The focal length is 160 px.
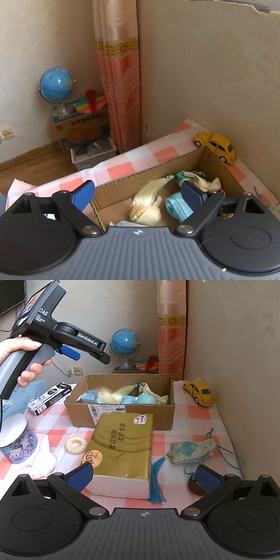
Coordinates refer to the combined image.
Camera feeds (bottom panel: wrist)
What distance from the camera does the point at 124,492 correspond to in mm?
205

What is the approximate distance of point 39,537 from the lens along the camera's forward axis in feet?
0.112

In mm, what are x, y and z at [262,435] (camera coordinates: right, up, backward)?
(184, -21, -189)

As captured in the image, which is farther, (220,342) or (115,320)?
(115,320)

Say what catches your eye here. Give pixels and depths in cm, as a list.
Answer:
- checked tablecloth (197, 414): 36.7 cm

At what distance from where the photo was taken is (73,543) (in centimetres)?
3.6

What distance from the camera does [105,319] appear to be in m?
1.072

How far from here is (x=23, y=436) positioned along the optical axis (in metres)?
0.274

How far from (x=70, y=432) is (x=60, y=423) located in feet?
0.187

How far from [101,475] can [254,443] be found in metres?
0.238

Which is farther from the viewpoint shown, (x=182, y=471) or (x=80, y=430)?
(x=80, y=430)

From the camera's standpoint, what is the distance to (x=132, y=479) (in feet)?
0.599

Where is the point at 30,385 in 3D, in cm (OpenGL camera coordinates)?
(-66.6, 21.4, -79.5)

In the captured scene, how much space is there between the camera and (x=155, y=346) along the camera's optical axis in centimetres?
118.8

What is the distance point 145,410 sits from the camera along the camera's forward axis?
0.973 ft

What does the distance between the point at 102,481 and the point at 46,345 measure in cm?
22.3

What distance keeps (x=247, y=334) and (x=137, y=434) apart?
269 mm

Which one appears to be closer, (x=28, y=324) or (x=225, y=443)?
(x=28, y=324)
